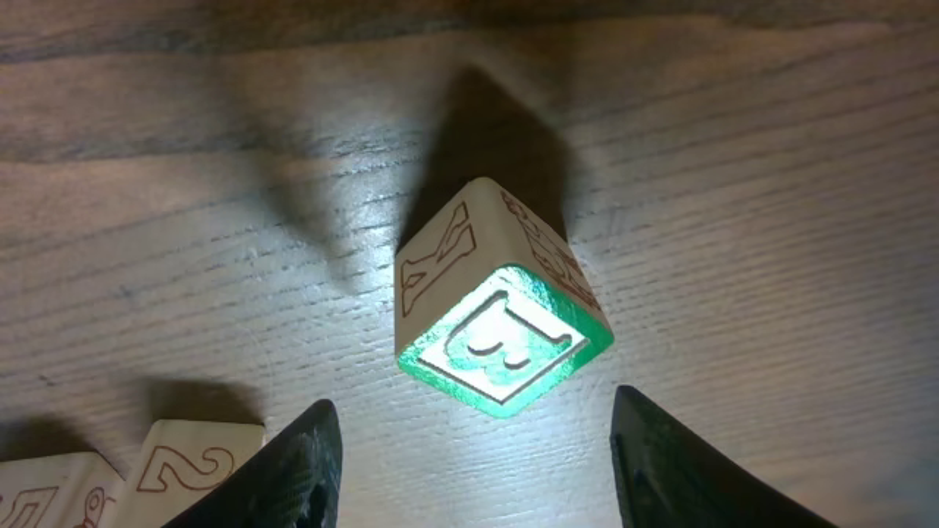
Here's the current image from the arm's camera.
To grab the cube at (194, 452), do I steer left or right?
left
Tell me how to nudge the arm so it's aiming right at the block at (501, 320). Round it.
right: 1 cm, then up: 3 cm
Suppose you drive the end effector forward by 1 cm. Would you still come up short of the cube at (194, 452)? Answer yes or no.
yes
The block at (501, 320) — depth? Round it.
roughly 8 cm
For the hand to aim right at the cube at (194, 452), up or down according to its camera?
down
